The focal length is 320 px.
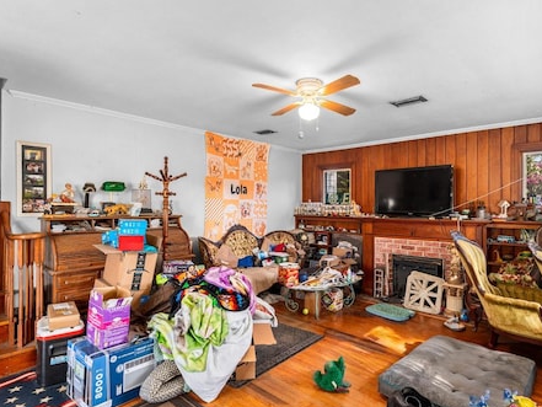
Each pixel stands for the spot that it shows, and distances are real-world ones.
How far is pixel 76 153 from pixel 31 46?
5.28ft

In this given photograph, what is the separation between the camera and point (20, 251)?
2.89m

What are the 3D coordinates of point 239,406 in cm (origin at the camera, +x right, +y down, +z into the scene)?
(-22, 144, 229)

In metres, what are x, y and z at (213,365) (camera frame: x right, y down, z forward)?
(-0.40, 1.15, 2.30)

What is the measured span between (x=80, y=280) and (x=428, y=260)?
4361mm

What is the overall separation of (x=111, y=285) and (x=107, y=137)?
75.4 inches

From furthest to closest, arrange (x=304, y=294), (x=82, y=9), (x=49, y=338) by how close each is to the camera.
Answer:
1. (x=304, y=294)
2. (x=49, y=338)
3. (x=82, y=9)

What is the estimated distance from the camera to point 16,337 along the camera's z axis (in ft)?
9.62

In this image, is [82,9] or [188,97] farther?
[188,97]

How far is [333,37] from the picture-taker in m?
2.06

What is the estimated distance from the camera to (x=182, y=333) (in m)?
2.41

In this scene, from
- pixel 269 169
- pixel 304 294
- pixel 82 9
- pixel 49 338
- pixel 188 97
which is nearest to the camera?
pixel 82 9

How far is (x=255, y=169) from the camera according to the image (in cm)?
562

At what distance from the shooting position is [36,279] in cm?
288

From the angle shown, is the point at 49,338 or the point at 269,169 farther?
the point at 269,169

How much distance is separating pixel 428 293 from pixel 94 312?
12.8 ft

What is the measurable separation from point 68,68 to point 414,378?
143 inches

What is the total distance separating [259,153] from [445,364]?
4.21m

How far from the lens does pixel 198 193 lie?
490 cm

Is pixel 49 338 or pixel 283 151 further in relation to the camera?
pixel 283 151

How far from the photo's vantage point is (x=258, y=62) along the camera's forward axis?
8.13ft

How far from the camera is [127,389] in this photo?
2390 millimetres

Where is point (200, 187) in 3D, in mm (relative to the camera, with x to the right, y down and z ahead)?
(-1043, -244, 4929)
